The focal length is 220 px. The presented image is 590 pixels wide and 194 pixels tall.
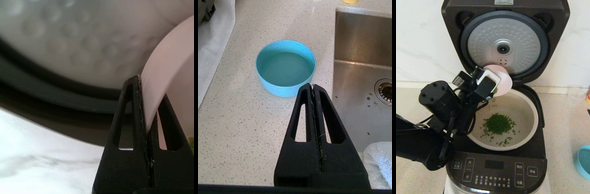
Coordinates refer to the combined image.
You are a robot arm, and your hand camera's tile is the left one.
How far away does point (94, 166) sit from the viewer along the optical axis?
1.242 feet

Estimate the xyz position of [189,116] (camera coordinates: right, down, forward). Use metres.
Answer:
(0.073, 0.016, 0.165)

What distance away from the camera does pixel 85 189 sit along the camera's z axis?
1.340 feet

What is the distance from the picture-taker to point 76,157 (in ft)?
1.226

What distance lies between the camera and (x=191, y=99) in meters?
0.160

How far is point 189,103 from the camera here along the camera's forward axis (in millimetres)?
161

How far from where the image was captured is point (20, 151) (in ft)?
1.242

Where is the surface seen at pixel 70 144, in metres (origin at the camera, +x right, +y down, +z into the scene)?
(-0.042, 0.076, 0.362)

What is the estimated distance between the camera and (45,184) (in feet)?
1.346

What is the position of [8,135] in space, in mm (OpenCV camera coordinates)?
(-139, 60, 364)

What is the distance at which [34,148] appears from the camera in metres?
0.373

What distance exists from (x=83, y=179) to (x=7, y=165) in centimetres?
13.2

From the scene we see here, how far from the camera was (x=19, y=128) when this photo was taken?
35.6cm
